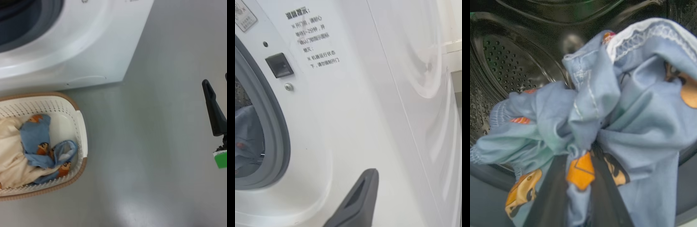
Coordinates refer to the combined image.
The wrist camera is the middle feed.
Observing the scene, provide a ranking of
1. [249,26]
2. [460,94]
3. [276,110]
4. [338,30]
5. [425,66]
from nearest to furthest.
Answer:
[338,30], [249,26], [276,110], [425,66], [460,94]

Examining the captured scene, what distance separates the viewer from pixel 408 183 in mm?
242

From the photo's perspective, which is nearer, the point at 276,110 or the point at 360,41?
the point at 360,41

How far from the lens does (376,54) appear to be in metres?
0.213

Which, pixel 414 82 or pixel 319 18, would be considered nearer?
pixel 319 18

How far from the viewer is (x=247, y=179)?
388 mm

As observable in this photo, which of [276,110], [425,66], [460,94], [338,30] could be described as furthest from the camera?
[460,94]

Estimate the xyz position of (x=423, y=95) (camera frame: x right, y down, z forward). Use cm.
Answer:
(9.8, -2.6, 31.6)

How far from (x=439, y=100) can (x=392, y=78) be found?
20.1 centimetres

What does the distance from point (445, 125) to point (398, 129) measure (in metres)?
0.232

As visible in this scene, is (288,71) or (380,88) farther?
(288,71)

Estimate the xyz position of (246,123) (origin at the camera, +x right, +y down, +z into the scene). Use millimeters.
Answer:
(-125, 13, 352)

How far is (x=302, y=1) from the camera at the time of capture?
0.623 ft

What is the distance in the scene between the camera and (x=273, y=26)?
0.232 metres

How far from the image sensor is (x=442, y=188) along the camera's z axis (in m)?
0.352

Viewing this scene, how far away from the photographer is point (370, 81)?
0.202 metres

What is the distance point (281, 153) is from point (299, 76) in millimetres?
117

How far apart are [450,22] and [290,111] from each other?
30.21 inches

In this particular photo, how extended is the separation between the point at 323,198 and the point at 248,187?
138mm

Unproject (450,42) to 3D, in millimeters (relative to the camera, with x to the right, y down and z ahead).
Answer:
(364, -265, 844)

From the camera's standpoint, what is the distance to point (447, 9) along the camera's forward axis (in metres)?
0.808

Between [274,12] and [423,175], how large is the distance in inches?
8.50

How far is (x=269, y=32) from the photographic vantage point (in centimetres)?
23.7
